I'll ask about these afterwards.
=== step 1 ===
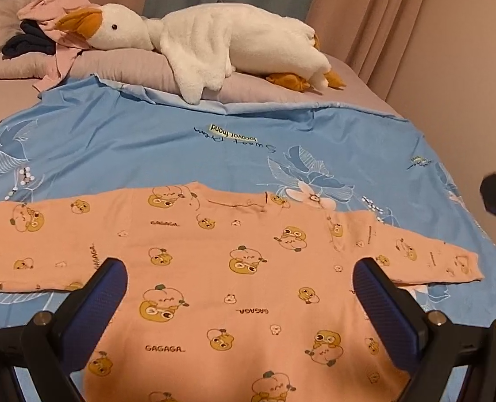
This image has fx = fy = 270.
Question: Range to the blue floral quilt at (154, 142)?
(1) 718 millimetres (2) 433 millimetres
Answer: 2

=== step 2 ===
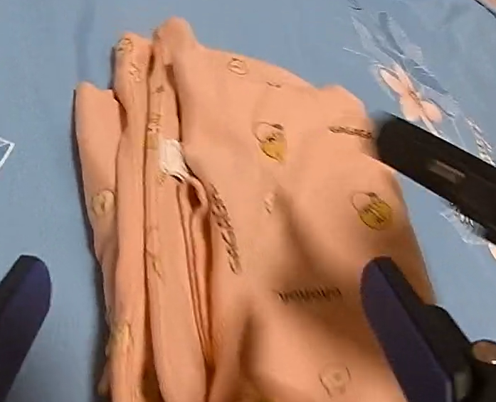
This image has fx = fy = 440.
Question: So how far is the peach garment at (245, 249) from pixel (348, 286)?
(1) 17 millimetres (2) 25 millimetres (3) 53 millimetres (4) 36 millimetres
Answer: 3

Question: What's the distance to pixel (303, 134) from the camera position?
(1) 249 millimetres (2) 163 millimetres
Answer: 1

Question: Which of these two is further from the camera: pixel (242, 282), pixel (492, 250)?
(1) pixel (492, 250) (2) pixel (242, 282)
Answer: 1

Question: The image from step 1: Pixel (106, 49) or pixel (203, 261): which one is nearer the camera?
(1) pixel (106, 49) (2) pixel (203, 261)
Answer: 2

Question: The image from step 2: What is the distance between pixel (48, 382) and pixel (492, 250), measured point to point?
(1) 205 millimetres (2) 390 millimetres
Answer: 2

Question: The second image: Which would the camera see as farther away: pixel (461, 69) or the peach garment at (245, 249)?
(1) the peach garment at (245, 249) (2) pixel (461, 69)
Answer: 2

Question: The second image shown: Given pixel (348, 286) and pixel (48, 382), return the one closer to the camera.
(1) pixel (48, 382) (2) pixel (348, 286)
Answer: 1

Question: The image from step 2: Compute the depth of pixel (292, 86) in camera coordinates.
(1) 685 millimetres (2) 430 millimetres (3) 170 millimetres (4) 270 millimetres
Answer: 4

